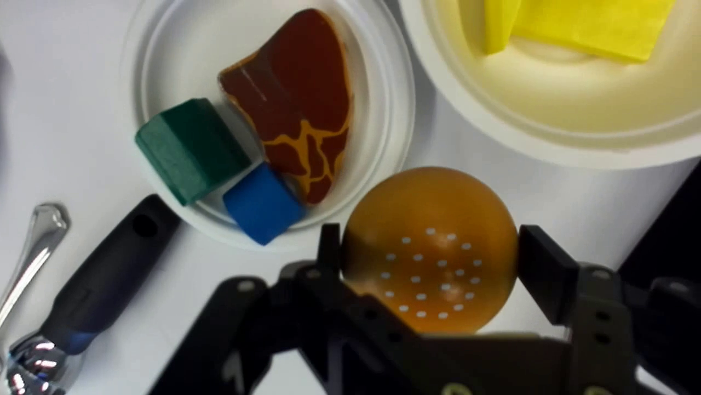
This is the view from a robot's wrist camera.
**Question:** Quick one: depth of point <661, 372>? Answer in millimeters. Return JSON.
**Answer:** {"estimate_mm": 112}

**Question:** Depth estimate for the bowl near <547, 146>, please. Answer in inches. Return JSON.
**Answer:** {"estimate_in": 6.8}

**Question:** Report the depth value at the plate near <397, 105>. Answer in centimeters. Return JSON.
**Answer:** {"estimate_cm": 19.0}

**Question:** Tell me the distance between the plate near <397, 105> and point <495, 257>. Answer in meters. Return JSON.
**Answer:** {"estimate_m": 0.085}

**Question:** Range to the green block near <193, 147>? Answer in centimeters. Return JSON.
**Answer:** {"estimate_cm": 18.4}

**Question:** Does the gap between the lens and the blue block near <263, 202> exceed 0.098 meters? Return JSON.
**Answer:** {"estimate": true}

